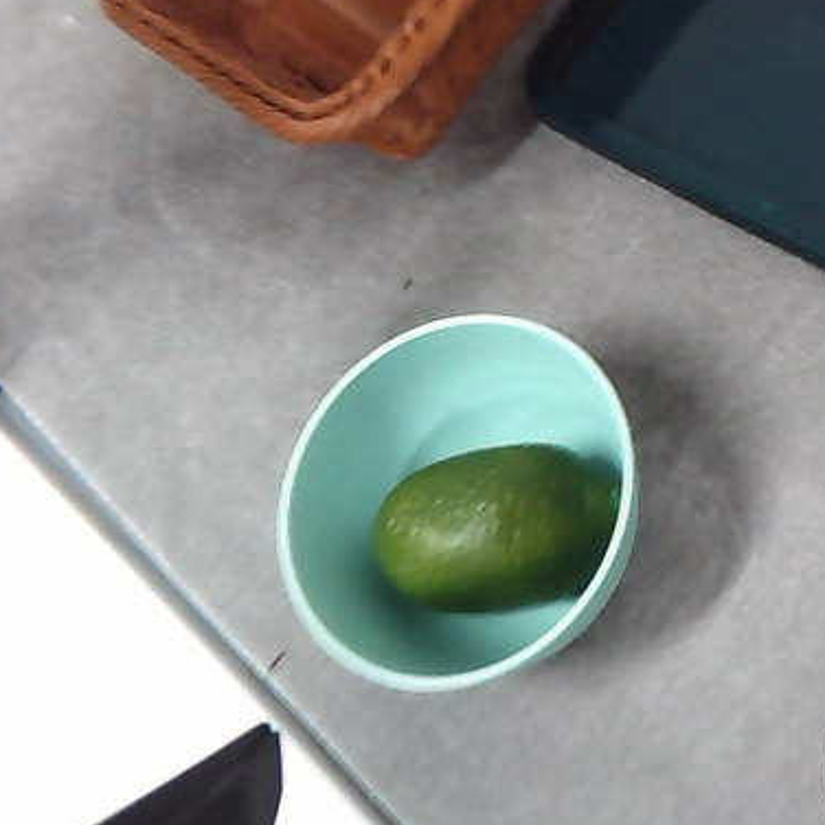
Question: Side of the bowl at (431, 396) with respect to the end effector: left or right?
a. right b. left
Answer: b.

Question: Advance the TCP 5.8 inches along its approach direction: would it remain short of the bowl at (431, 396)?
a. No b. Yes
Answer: b.

